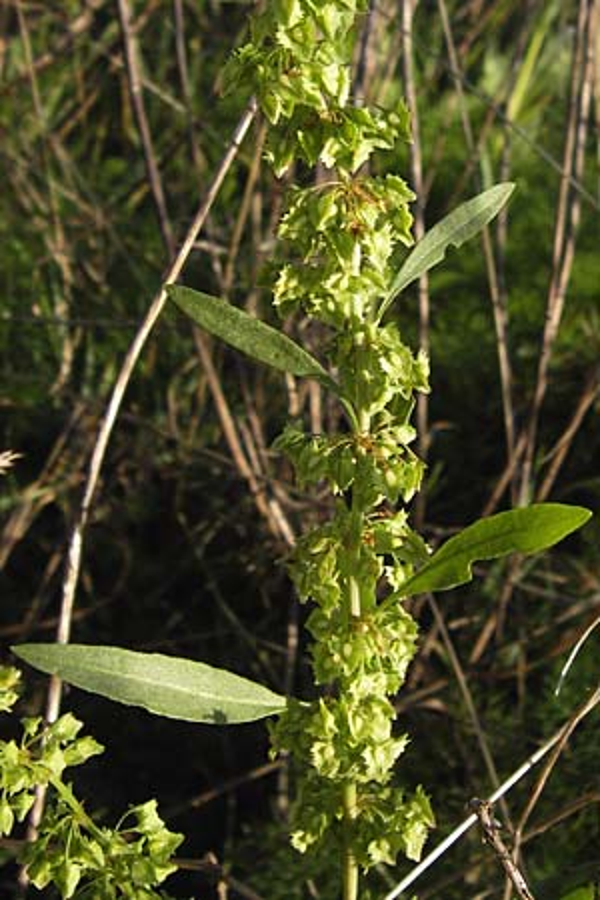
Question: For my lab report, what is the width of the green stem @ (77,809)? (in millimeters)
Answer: 2 mm

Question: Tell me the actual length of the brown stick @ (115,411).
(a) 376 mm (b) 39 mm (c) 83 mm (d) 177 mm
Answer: d

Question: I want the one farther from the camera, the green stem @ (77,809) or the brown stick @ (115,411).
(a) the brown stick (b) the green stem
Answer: a

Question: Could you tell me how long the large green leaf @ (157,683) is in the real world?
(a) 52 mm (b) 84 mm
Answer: a

